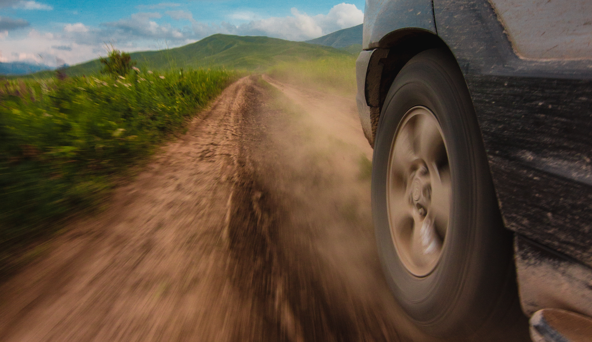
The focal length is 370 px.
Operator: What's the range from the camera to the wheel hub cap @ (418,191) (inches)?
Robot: approx. 41.1 in
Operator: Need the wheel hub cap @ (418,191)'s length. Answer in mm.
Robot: approx. 479 mm
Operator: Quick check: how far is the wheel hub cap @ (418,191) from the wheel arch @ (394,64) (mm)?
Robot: approx. 478 mm
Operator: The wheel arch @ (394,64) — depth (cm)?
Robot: approx. 126.4 cm
